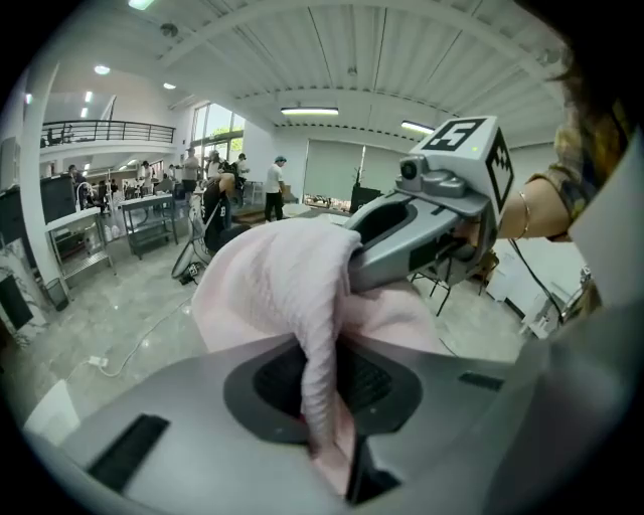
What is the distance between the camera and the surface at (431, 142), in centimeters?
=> Roughly 10.9 cm.
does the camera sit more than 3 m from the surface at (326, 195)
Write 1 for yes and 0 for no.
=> 1
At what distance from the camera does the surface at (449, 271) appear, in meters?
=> Roughly 0.123 m.
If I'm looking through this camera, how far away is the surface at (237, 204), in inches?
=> Roughly 105.4 in.
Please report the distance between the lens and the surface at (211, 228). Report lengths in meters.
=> Roughly 1.294 m.
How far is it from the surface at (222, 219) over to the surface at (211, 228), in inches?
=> Roughly 6.4 in.
